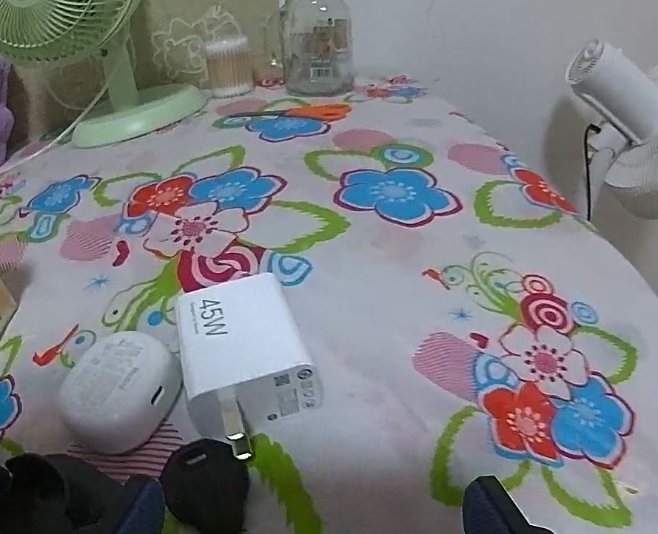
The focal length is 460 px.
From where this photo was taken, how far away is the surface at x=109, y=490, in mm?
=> 128
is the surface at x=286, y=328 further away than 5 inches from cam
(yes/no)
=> yes
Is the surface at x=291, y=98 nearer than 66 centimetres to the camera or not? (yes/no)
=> yes
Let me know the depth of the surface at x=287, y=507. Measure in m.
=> 0.131
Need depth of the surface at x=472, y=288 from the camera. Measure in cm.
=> 21.5
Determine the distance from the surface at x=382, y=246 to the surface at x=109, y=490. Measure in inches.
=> 7.0
